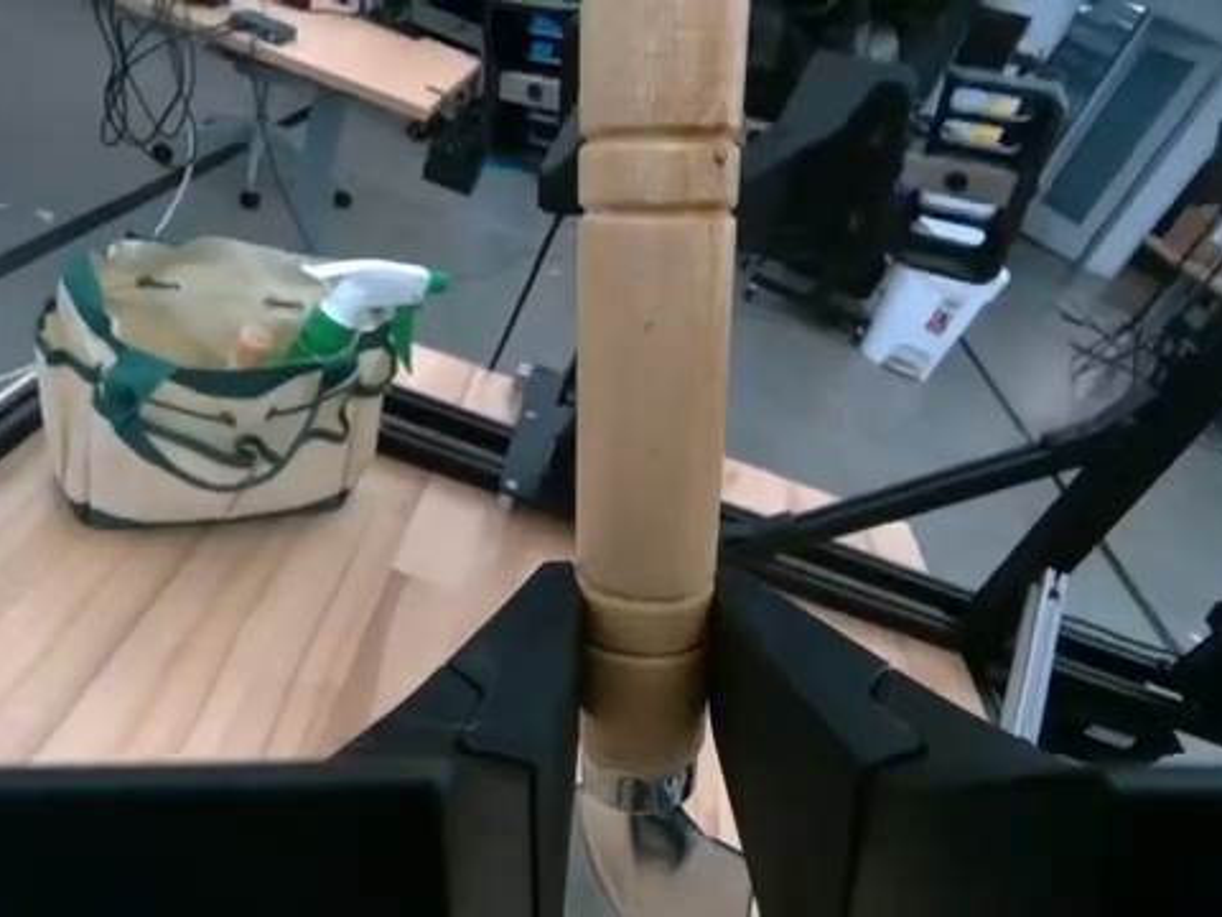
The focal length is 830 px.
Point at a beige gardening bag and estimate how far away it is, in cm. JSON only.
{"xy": [192, 441], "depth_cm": 43.1}
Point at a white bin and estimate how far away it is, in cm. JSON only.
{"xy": [933, 304], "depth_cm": 352.9}
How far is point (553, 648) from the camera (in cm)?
8.0
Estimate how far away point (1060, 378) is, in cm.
450.9
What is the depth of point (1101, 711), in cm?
70.0
